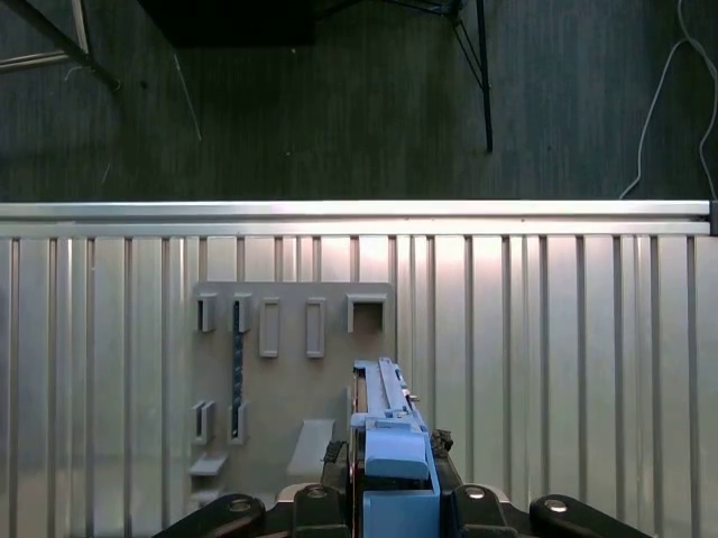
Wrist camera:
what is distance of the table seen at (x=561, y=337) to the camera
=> 46.3 cm
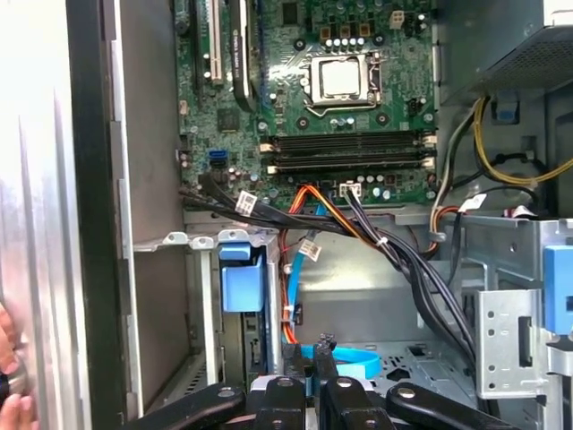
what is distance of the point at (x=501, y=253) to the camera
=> 23.1 cm
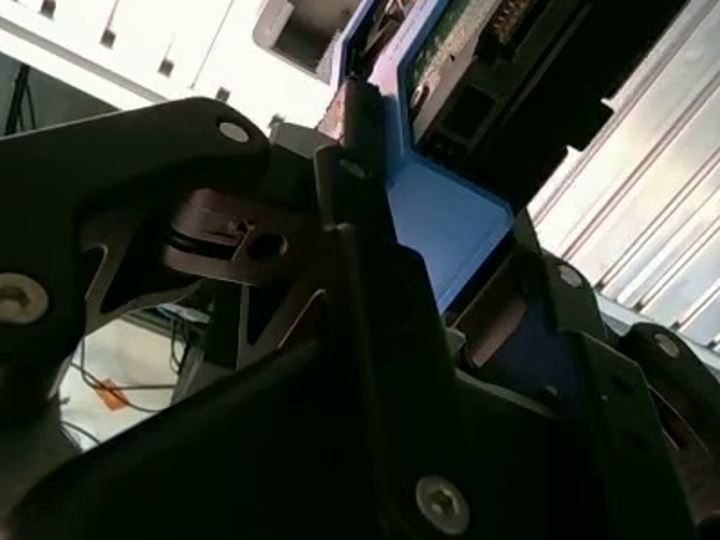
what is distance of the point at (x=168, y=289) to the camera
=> 10.5 cm
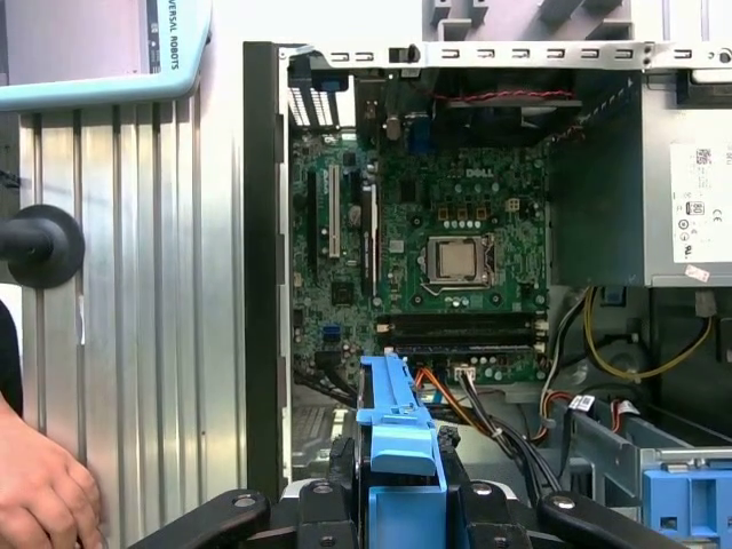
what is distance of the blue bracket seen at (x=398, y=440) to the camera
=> 12.4 cm
